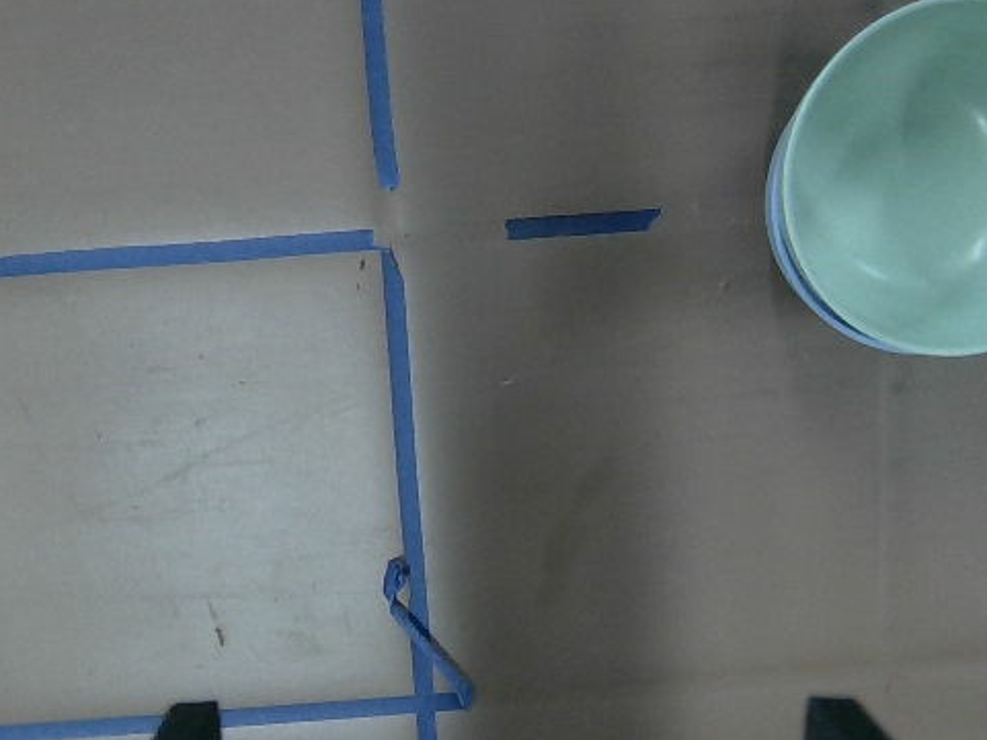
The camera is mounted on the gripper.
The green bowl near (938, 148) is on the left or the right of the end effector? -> right
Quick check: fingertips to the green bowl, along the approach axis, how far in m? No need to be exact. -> 0.29
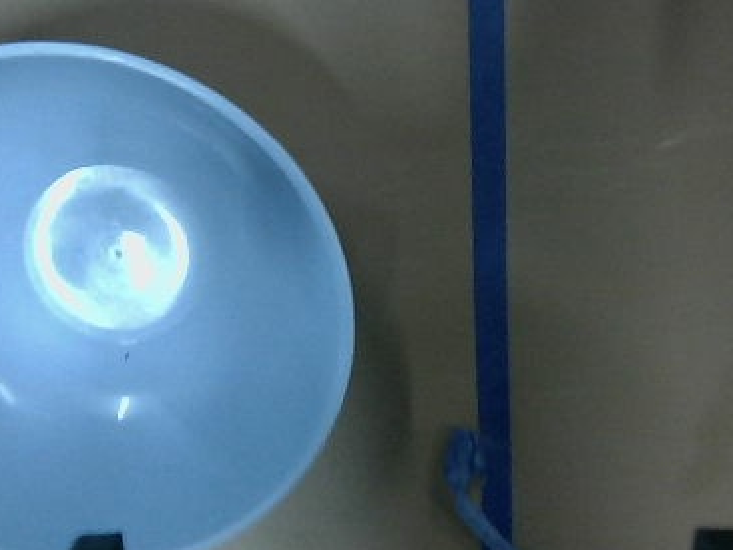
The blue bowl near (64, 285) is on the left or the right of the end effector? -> left
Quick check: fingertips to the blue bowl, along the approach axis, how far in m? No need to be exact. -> 0.11
